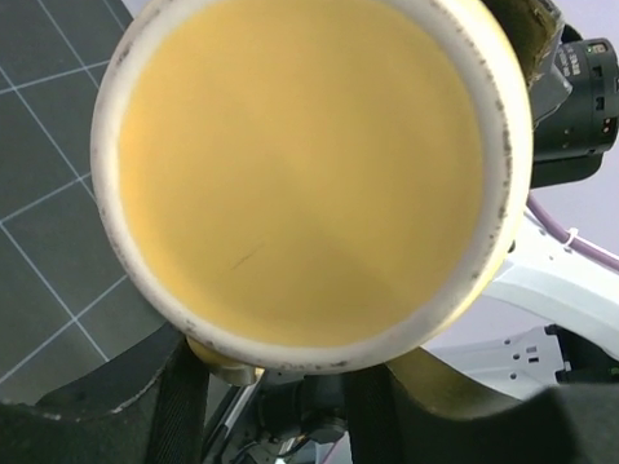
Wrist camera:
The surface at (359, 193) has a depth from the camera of 0.069 m.
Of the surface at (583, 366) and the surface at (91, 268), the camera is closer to the surface at (583, 366).
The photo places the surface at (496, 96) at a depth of 0.058 m.
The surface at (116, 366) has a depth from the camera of 0.090 m.
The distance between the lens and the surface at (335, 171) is 0.069 m.
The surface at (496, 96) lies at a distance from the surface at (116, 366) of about 0.076 m.
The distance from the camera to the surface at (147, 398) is 0.076 m.
